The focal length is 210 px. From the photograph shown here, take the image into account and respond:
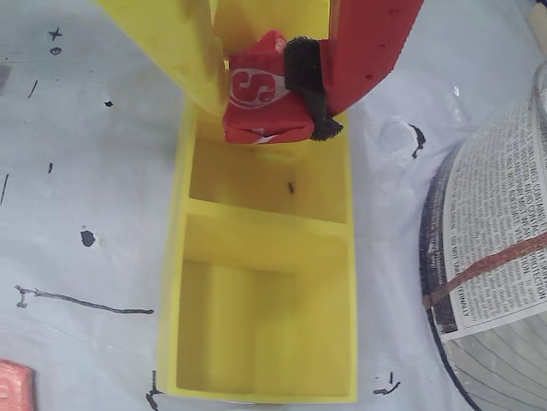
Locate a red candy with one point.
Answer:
[261, 103]

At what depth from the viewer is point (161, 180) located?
0.189m

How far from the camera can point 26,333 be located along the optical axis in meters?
0.146
